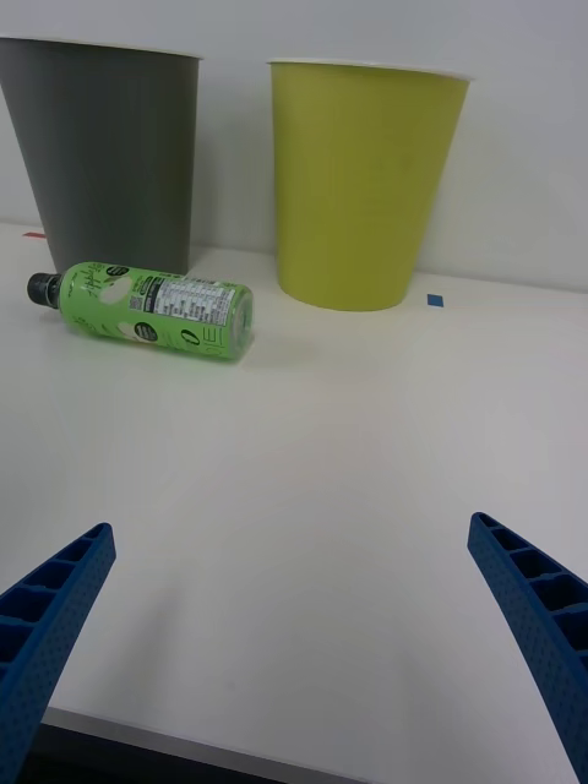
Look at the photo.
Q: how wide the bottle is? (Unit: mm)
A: 61 mm
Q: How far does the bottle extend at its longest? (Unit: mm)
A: 211 mm
